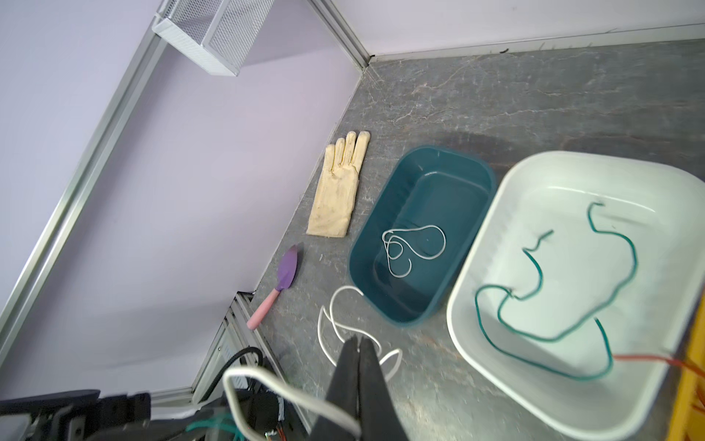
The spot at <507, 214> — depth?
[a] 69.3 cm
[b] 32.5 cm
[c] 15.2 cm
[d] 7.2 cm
b
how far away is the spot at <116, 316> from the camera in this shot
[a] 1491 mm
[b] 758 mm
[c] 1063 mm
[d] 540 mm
d
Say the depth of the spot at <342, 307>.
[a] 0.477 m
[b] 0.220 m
a
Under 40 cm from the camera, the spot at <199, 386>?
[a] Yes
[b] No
b
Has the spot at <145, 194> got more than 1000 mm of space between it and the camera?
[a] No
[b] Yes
a
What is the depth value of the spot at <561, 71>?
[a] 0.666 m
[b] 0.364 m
b
